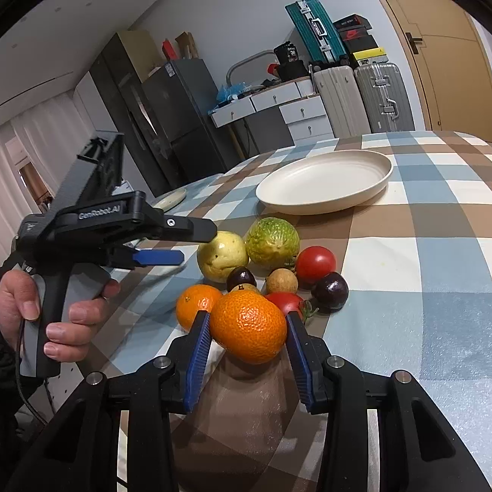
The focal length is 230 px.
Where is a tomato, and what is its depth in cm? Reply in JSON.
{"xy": [316, 263], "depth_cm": 16.2}
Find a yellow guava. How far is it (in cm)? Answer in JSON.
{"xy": [220, 256], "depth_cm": 19.3}
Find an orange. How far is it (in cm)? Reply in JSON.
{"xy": [249, 329], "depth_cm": 10.1}
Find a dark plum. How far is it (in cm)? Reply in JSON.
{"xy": [331, 290], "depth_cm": 14.3}
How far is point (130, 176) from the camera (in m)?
2.851
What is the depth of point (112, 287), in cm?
17.1
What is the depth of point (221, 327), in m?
0.106
